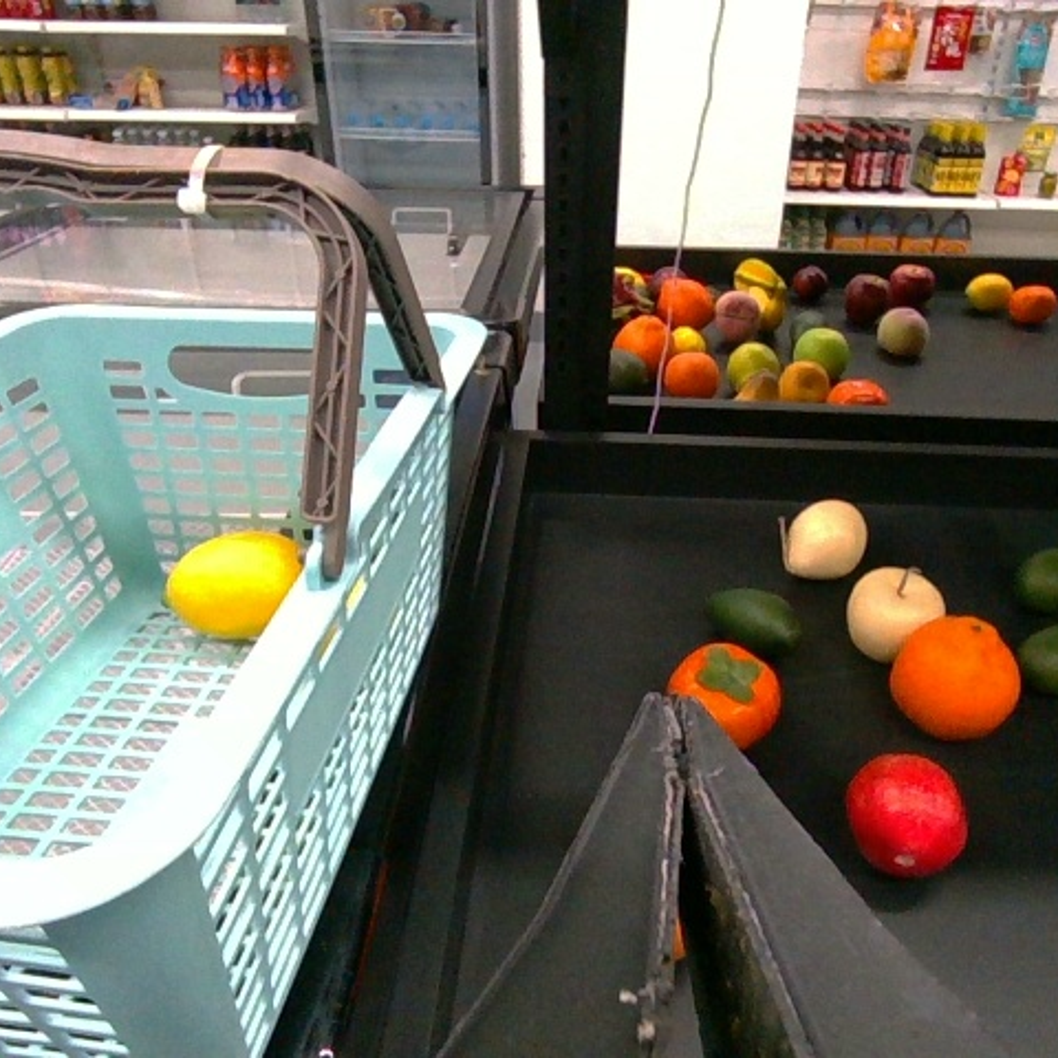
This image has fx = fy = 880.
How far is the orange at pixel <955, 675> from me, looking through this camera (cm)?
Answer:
Approximately 67.2 centimeters.
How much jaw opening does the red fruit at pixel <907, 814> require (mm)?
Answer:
74 millimeters
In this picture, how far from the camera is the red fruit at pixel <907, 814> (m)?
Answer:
0.563 meters.
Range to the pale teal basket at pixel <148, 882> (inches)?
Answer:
About 7.1 inches from the camera.
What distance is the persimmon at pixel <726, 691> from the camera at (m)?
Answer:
Depth: 0.656 meters.
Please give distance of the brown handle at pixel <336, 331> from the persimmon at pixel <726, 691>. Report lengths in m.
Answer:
Around 0.465 meters, point to point.
